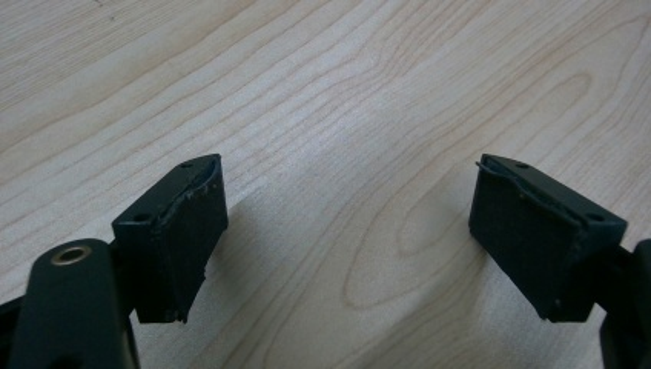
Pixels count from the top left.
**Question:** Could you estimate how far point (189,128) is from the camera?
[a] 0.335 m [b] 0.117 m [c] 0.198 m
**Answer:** [b]

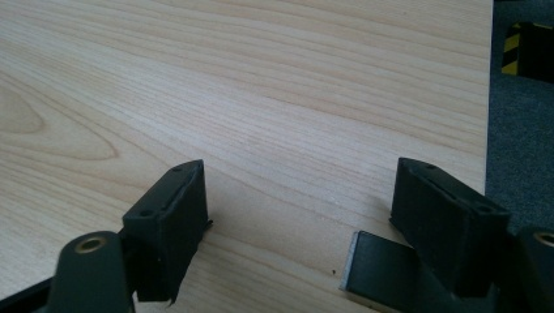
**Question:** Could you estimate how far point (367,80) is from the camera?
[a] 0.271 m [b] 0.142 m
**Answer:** [b]

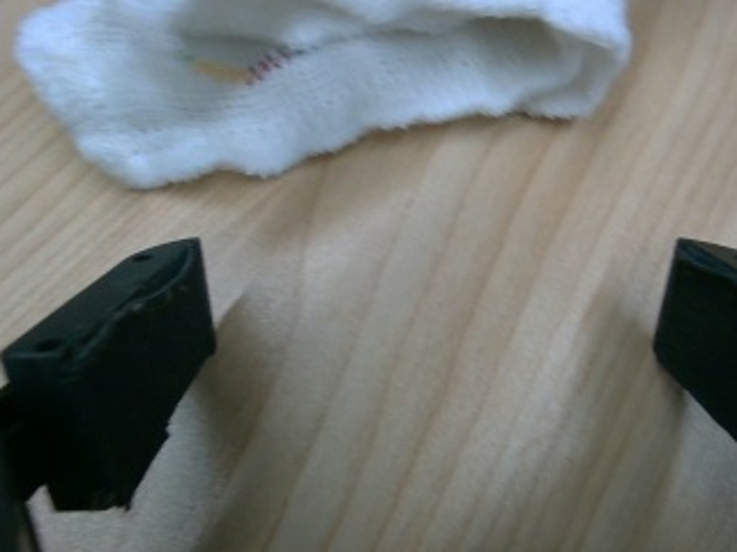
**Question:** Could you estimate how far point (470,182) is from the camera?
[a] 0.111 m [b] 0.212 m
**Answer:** [a]

